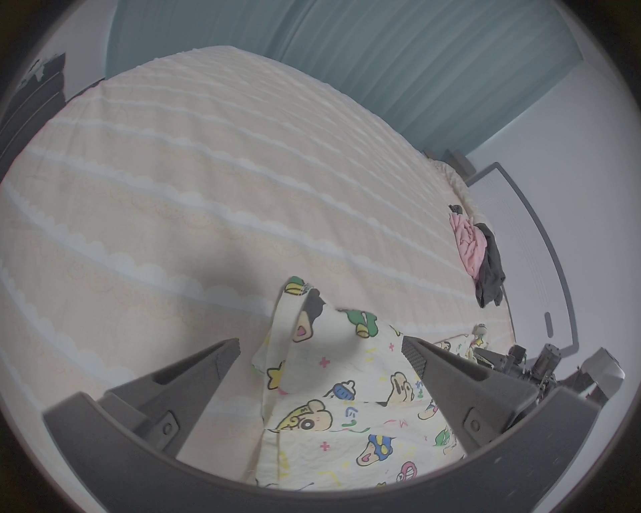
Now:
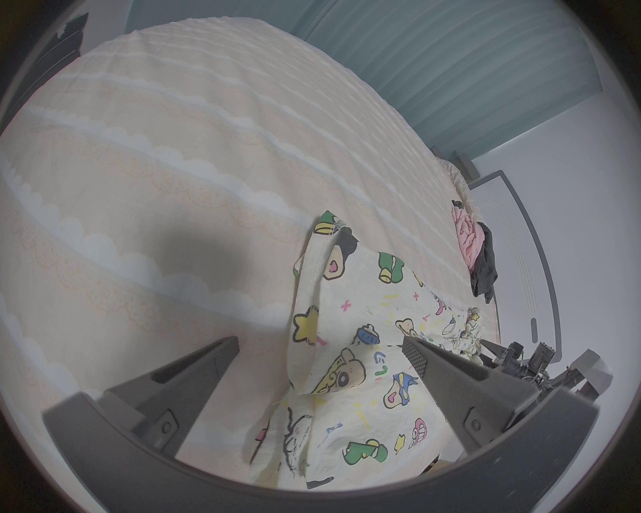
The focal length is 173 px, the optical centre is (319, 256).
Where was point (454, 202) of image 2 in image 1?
[451, 208]
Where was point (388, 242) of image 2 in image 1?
[365, 295]
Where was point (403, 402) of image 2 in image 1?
[381, 458]
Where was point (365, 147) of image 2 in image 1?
[340, 180]
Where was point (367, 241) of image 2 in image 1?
[337, 301]
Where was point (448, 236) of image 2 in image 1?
[446, 252]
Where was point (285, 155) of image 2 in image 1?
[238, 229]
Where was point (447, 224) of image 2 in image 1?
[444, 238]
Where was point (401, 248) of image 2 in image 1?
[384, 295]
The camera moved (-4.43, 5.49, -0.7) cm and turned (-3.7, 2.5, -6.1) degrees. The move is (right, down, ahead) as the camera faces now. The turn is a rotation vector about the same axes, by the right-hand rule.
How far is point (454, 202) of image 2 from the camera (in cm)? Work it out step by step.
In image 1: (451, 208)
Lens distortion: too large to triangulate
Estimated depth ≈ 67.9 cm
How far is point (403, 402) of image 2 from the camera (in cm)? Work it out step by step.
In image 1: (381, 458)
Lens distortion: too large to triangulate
Estimated depth ≈ 12.5 cm
